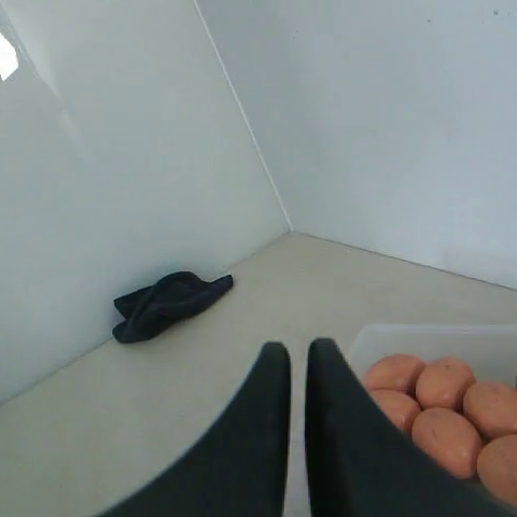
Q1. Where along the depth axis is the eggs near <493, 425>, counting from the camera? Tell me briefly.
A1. 36.3 centimetres, roughly.

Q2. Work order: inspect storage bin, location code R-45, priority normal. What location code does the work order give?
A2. The location code is R-45.

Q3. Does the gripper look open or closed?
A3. The gripper looks nearly closed, with only a narrow gap between its fingertips.

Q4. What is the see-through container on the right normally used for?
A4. Holding or storing things.

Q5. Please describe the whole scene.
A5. A pale tabletop sits against plain, light walls that meet in a corner. A crumpled dark cloth lies near the left wall, and a clear container of brown eggs is on the right. Two dark gripper fingers reach up from the bottom of the view.

